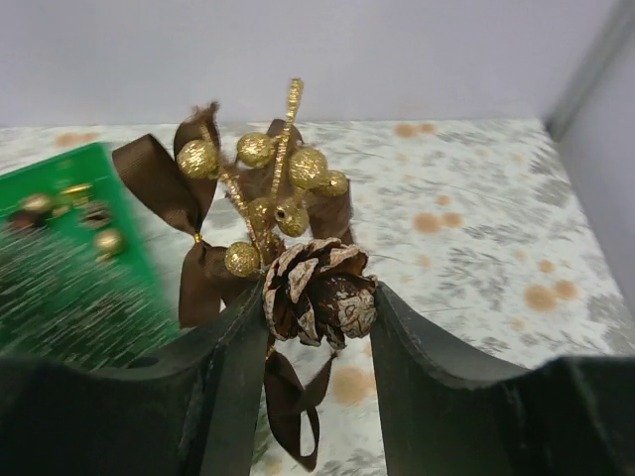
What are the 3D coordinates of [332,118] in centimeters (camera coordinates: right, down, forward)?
(2.1, -22.7, 71.1)

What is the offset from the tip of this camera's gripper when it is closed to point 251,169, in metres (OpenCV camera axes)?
(-0.026, -0.048, 0.004)

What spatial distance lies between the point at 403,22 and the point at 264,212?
0.535 meters

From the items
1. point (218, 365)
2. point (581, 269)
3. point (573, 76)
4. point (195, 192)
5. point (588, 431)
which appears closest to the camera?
point (588, 431)

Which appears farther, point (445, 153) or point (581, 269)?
point (445, 153)

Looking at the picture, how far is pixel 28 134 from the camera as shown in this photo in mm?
712

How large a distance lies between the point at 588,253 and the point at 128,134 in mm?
783

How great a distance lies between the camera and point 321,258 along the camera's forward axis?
0.129 m

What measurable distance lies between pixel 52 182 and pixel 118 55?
0.741ft

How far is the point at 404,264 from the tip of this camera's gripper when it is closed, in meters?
0.417

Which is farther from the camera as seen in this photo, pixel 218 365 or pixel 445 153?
pixel 445 153

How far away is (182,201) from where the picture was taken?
15.4 cm

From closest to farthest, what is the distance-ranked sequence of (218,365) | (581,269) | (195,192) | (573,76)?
(218,365) < (195,192) < (581,269) < (573,76)

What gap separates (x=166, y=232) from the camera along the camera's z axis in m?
0.585

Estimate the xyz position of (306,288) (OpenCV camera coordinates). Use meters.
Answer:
(-0.005, 0.015, 0.126)

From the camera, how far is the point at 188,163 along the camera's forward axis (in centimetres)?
14.5

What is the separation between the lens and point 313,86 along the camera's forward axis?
0.653 m

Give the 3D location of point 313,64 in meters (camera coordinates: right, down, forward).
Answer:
(-0.013, -0.284, 0.619)

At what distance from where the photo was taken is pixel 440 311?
0.509m

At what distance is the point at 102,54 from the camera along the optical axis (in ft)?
1.962

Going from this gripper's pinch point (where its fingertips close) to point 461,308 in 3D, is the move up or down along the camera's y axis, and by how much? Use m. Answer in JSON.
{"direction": "down", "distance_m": 0.069}

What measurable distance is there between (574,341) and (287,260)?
501mm

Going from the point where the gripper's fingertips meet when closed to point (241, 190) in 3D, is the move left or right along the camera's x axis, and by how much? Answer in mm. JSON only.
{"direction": "left", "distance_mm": 30}

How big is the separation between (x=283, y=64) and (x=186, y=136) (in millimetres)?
525

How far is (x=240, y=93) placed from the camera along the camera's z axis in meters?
0.664

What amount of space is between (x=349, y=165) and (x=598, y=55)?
414 millimetres

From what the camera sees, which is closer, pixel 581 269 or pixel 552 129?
pixel 581 269
